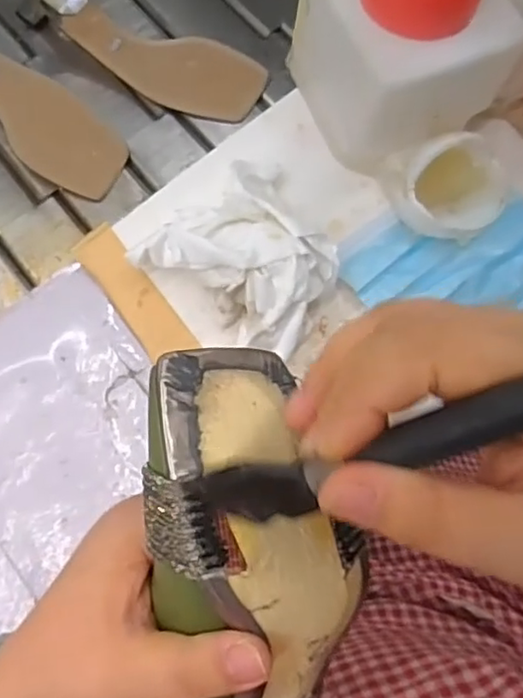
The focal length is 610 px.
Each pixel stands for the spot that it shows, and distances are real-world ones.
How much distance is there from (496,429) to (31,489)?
1.068ft

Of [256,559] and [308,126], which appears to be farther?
[308,126]

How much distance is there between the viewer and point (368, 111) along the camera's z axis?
15.18 inches

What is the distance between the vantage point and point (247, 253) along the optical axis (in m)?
0.38

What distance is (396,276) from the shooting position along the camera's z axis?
1.431 ft

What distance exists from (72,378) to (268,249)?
16.2 centimetres

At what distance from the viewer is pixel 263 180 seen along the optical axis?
0.43 metres

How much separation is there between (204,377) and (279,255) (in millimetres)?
167

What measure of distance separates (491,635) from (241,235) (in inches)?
11.62

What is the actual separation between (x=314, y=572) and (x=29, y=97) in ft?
1.46

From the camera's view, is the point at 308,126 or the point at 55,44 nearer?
the point at 308,126

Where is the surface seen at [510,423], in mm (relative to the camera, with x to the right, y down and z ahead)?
(64, 18, 165)

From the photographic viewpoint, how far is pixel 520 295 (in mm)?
437

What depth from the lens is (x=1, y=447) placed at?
0.41 metres

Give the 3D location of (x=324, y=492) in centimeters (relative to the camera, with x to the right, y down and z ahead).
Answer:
(1.7, 3.9, 17.7)

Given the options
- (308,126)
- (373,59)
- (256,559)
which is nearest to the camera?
(256,559)

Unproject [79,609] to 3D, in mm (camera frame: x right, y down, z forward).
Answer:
(-71, 100, 244)

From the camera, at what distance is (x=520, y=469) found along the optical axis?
179 millimetres

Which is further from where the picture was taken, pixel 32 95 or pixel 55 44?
pixel 55 44

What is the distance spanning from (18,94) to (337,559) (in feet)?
1.46

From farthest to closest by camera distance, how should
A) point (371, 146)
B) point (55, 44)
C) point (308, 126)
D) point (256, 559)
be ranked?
point (55, 44)
point (308, 126)
point (371, 146)
point (256, 559)

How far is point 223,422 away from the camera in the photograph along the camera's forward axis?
23.2 centimetres

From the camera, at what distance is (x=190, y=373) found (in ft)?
0.76
